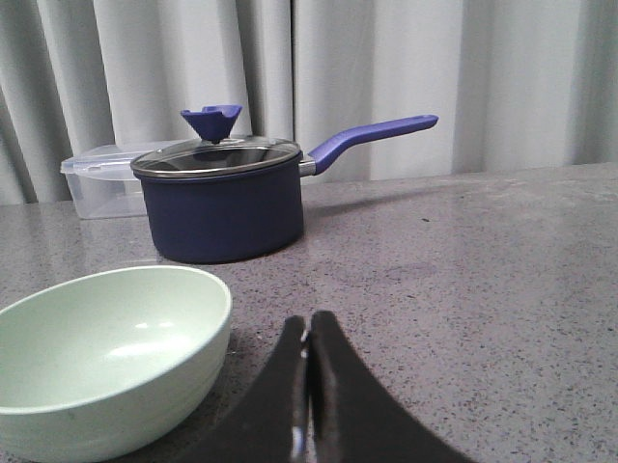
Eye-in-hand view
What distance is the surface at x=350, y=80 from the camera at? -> About 67.4 centimeters.
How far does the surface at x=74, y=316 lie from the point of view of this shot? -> About 29.7 centimeters.
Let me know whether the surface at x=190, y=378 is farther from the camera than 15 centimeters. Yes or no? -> Yes.
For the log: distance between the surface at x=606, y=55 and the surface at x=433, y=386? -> About 61.2 centimeters.
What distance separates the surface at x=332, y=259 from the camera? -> About 43.3 centimeters.
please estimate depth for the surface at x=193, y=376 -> About 21.4 centimeters.
